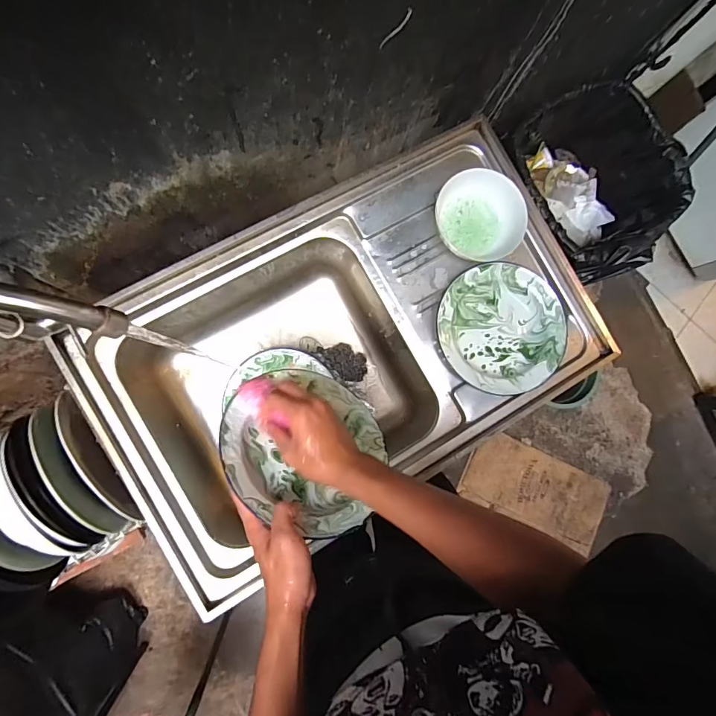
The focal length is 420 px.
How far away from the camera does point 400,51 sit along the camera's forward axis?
0.526 m

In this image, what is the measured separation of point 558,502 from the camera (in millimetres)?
1471

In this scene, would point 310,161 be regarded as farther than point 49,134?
Yes

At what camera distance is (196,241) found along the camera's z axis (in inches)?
28.31

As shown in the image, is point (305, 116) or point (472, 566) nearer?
point (472, 566)

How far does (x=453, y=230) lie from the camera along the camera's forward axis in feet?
2.262

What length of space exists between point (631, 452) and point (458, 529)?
144.5cm

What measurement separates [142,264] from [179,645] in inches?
47.32

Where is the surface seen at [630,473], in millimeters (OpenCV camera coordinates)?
(983, 418, 1527)

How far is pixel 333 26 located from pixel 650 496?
1.960 metres

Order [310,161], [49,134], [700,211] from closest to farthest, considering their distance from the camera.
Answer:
1. [49,134]
2. [310,161]
3. [700,211]

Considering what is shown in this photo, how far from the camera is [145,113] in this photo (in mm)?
416

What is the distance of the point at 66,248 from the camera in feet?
1.807

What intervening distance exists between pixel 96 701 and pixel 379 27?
145.5 cm

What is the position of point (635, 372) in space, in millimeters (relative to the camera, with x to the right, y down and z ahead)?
(1036, 54, 1579)

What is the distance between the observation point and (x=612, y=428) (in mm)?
1531

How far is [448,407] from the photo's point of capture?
0.696 meters

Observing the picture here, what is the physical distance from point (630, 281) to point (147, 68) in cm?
163.9

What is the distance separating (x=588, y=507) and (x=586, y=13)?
1.420 metres

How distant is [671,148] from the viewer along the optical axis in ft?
3.135

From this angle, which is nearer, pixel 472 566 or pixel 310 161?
pixel 472 566

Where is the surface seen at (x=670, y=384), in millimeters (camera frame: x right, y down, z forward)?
(1153, 98, 1560)

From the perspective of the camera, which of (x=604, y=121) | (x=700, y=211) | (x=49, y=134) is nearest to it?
(x=49, y=134)
